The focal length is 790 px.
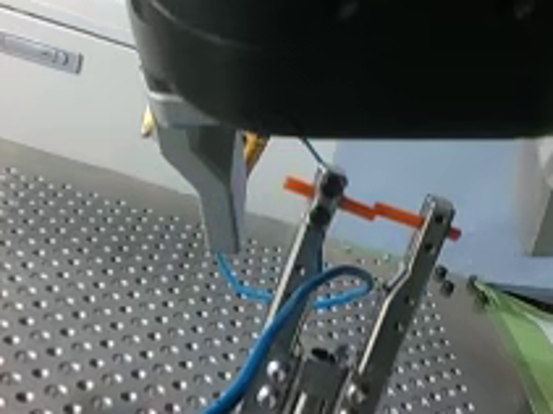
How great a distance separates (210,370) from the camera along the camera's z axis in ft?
1.323

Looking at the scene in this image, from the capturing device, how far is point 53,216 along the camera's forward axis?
1.740 ft

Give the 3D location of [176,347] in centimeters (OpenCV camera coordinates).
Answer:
(-5.1, 7.2, 41.6)

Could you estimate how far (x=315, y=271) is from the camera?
0.176m

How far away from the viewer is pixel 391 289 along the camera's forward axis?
6.97 inches

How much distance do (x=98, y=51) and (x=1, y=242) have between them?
0.650 metres

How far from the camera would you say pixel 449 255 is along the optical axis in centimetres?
70.7

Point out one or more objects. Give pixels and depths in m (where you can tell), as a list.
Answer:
- blue cable (255, 362)
- forked clip (321, 376): 0.184 m

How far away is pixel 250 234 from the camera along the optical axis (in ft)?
1.977

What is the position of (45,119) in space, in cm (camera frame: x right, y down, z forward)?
(-31.4, -12.0, 110.9)

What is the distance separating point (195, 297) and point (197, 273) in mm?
36

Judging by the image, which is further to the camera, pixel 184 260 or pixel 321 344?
pixel 184 260

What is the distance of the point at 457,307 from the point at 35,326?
322mm

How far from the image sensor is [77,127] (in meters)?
1.110

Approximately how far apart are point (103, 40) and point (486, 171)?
538 mm

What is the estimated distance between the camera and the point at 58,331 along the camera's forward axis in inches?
15.67

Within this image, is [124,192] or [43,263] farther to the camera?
[124,192]

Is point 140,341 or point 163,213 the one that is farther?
point 163,213
